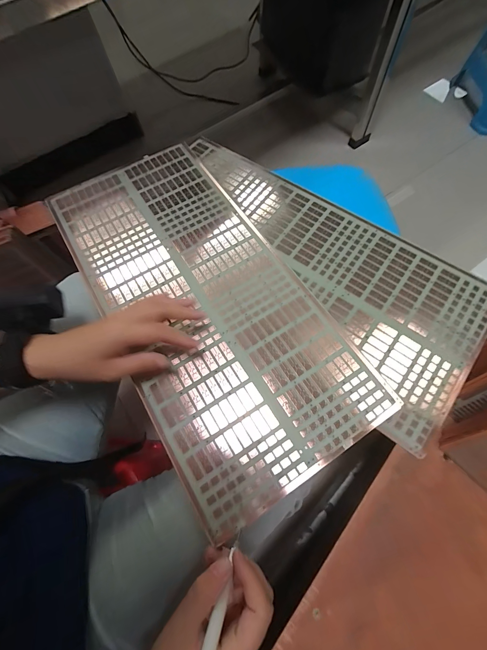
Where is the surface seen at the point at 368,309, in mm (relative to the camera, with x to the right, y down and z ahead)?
(161, -20, 363)

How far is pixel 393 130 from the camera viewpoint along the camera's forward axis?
3.613ft

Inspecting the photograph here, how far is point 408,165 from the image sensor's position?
3.477ft

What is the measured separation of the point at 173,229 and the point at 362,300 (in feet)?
0.93

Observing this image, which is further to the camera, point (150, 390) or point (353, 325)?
point (353, 325)

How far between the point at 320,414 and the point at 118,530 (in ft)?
0.89

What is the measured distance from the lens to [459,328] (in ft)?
1.14

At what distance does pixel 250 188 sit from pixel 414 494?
20.42 inches

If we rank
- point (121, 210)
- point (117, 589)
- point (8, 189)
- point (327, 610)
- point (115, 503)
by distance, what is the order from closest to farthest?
point (117, 589)
point (327, 610)
point (115, 503)
point (121, 210)
point (8, 189)

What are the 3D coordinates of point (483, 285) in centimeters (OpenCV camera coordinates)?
(30.9, -5.0, 36.3)

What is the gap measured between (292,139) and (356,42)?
0.32 m

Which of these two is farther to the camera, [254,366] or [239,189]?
[239,189]

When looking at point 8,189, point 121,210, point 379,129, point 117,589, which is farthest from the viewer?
point 379,129

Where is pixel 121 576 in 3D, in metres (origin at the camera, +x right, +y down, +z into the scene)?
(-0.131, 0.269, 0.302)

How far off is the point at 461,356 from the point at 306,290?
198mm

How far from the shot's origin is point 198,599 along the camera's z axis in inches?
8.67

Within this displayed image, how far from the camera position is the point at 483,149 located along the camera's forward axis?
3.572ft

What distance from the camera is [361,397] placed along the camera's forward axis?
31.4cm

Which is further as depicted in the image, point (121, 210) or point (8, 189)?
point (8, 189)

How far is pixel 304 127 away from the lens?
1033 mm

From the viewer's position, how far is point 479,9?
48.30 inches

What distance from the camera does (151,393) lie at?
321mm

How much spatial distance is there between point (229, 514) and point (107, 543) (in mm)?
167
